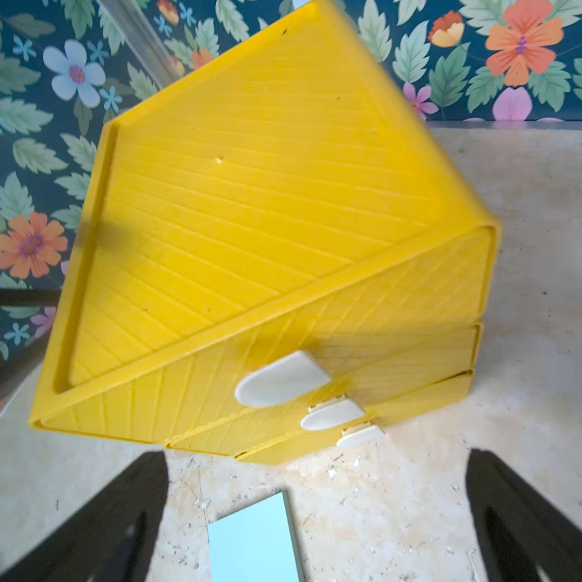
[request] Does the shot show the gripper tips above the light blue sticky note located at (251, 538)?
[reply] yes
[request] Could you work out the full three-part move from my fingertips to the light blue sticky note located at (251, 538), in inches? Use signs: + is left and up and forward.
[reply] 1.9, -8.5, 3.7
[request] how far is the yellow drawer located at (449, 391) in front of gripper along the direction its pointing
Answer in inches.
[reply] 4.7
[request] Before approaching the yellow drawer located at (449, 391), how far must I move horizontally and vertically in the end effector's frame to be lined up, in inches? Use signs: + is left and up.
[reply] -4.0, -3.3
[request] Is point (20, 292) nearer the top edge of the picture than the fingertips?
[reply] yes
